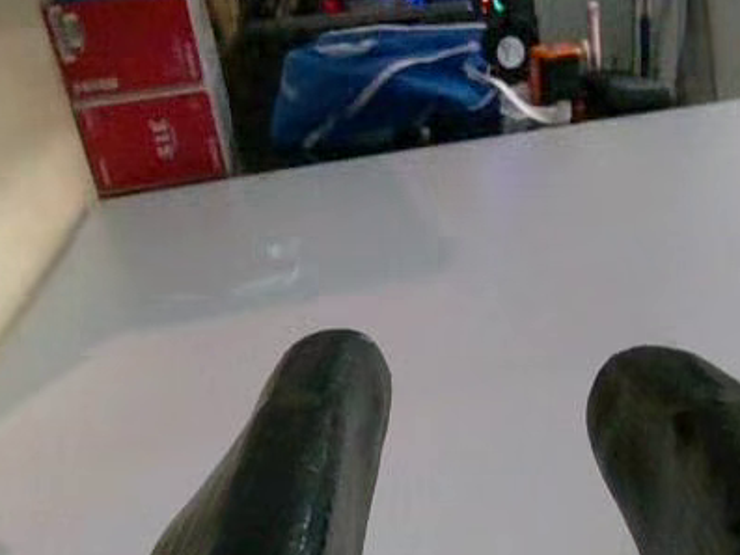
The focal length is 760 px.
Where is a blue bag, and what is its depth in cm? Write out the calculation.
Position in the image: (360, 84)
Edges: (277, 98), (486, 72)
Span in the image = √((486 - 277)² + (98 - 72)²) = 211 px
Physical span ≈ 26.4 cm
Distance from the camera = focal length · physical span / span in the image = 760 · 26.4 / 211 = 95.1 cm
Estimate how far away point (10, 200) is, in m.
0.60
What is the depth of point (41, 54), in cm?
76.4
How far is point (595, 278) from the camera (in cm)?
50.1
